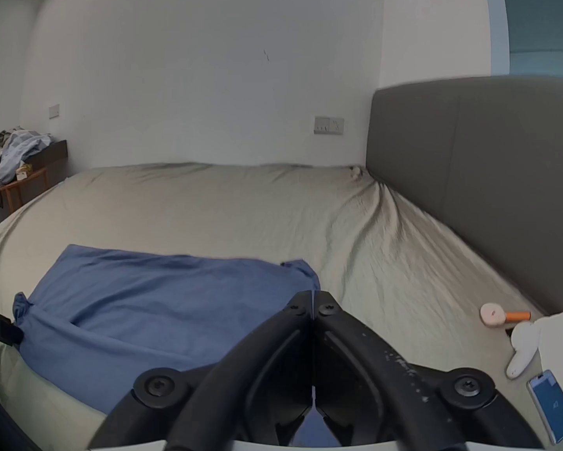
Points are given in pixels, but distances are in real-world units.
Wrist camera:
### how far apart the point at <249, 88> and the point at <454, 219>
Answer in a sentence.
The point at <454, 219> lies at a distance from the point at <249, 88> of about 1169 millimetres.

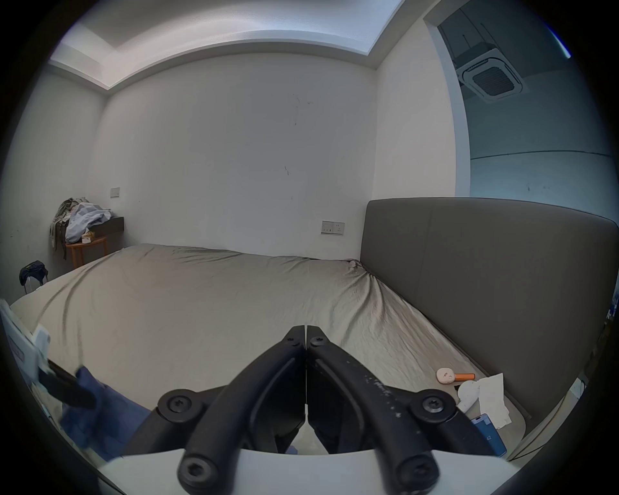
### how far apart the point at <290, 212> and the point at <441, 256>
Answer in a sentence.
The point at <441, 256> lies at a distance from the point at <290, 212> of about 1042 millimetres.

